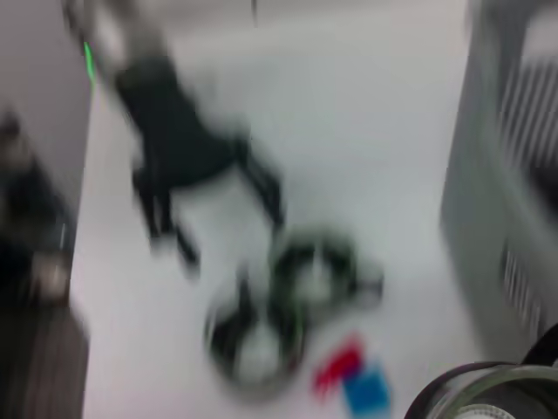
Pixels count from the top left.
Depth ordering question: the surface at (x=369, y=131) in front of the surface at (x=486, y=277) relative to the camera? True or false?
False

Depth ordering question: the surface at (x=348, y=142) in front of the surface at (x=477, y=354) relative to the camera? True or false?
False

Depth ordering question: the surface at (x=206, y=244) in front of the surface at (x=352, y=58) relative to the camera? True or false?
True

